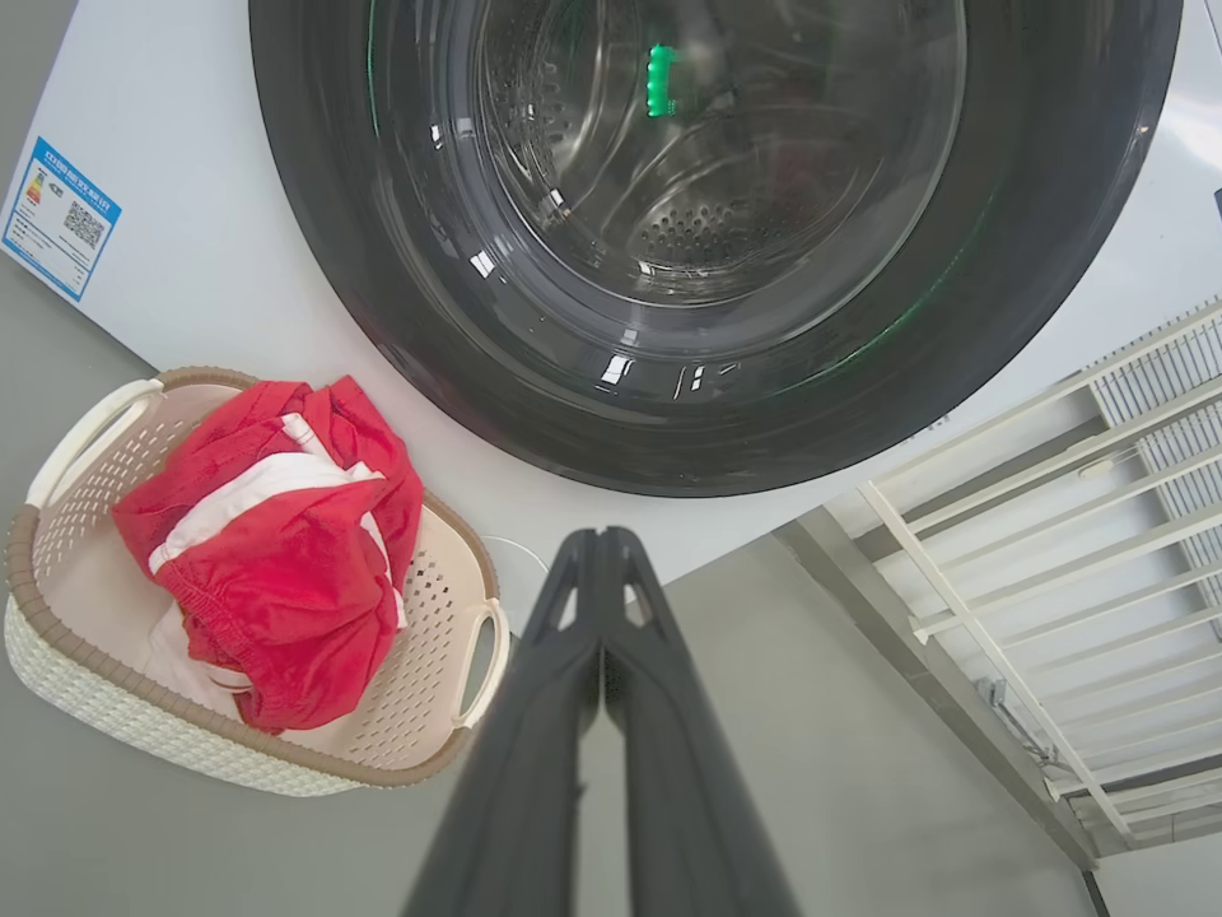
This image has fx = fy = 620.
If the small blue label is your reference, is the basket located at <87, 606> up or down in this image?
Down.

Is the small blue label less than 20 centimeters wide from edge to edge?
Yes.

